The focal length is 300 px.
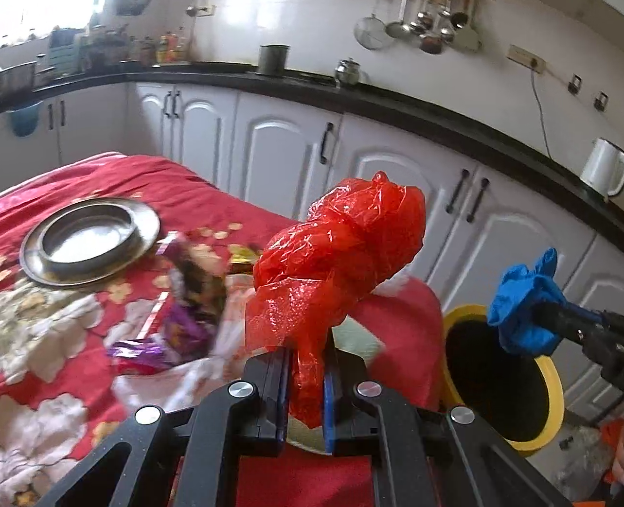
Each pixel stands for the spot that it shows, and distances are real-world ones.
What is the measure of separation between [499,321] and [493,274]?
70.3cm

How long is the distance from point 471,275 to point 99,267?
86.4 centimetres

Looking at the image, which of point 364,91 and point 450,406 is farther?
point 364,91

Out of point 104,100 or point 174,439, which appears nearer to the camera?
point 174,439

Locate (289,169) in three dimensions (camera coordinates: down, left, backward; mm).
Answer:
(-274, 72, -952)

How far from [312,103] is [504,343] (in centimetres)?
81.4

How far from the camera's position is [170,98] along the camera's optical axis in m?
1.081

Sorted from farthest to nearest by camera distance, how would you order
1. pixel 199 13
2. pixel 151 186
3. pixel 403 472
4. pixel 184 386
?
pixel 199 13
pixel 151 186
pixel 184 386
pixel 403 472

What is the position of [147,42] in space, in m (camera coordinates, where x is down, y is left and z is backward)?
(-1.443, 1.086, -1.413)

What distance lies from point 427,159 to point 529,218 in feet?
1.038

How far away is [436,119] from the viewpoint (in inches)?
30.13

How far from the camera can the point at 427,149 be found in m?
0.706

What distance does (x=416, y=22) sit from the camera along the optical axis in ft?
3.067

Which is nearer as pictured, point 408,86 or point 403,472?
point 403,472

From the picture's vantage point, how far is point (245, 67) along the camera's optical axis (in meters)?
1.202

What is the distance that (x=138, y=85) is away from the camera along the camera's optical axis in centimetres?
114.9

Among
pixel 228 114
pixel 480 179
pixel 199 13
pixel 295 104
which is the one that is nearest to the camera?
pixel 480 179

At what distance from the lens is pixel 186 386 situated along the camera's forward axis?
15.9cm

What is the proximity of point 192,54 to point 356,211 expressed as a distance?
213.7 centimetres

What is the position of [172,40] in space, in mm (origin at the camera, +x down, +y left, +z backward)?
(-1334, 842, -1355)

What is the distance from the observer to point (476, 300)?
0.800m

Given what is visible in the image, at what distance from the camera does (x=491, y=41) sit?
0.828m

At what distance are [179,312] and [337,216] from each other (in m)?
0.141
